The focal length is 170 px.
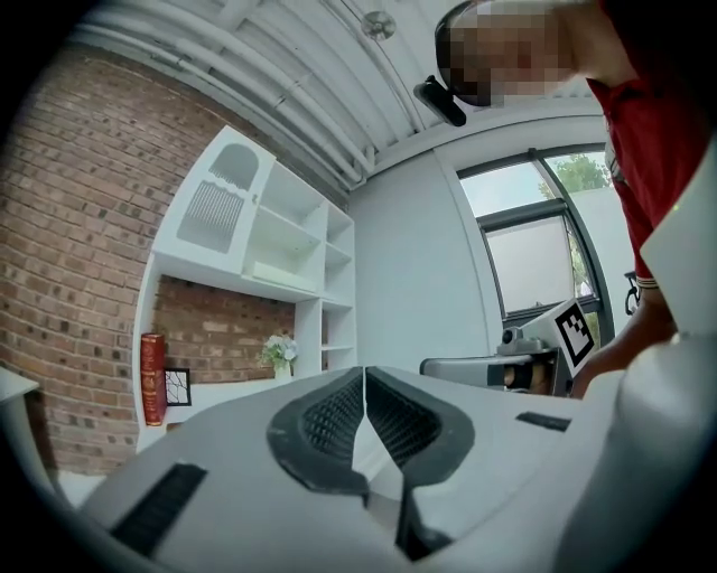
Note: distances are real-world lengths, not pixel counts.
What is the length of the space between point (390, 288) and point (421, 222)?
2.000 feet

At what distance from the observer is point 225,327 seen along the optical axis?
0.682m

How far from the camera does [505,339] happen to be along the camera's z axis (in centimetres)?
17.0

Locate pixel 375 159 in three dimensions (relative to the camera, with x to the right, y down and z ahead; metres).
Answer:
(0.159, -1.370, 1.595)

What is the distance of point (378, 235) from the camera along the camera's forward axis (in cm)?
150.7

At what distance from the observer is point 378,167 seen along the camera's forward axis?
159.3cm

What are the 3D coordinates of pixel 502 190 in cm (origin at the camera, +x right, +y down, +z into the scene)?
(127.5, -85.4, 115.0)

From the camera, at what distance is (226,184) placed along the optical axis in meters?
0.492

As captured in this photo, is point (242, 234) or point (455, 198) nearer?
point (242, 234)

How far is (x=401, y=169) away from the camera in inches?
61.43

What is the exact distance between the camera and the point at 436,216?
125.5 centimetres

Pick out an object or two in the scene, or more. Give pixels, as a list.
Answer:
- red book (151,379)

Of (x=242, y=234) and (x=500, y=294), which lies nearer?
(x=242, y=234)

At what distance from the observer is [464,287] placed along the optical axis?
3.433 ft

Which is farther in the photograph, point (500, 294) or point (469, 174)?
point (469, 174)

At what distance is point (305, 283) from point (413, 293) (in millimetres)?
790

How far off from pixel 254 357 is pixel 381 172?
2063 millimetres

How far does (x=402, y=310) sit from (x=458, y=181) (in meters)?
1.204
